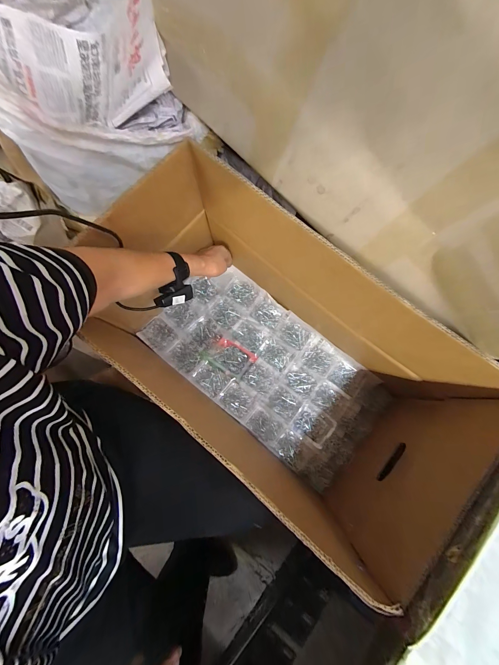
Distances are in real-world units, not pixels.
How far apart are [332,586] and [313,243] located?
3.464 ft

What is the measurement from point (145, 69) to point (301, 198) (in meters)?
0.24

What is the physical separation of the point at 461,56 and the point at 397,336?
0.33 m

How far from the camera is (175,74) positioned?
36.5 centimetres

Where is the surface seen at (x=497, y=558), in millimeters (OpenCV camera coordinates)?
(260, 237, 259)

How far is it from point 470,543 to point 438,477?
0.537ft

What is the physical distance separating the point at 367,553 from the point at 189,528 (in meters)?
0.29

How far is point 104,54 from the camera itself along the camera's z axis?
1.365 feet

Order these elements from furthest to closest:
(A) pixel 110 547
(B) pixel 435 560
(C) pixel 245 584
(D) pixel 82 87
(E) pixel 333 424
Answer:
(C) pixel 245 584 → (E) pixel 333 424 → (D) pixel 82 87 → (A) pixel 110 547 → (B) pixel 435 560

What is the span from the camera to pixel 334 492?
55.2cm

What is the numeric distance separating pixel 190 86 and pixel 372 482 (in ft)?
2.29

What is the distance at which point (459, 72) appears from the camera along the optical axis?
7.51 inches

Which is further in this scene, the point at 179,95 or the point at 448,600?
the point at 179,95

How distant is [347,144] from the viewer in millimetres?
292

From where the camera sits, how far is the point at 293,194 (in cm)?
38.6

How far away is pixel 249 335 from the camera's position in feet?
2.21

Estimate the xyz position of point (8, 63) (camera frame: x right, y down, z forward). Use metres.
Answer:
(-0.320, -0.359, 0.391)

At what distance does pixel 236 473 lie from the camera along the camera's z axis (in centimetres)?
30.3

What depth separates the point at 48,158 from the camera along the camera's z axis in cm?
40.6

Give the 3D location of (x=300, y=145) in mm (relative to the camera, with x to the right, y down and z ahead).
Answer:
(65, -225, 332)

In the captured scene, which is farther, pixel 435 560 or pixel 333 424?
pixel 333 424

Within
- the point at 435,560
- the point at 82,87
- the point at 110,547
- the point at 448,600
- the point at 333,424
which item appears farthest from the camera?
the point at 333,424

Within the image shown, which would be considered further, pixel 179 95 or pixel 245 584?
pixel 245 584
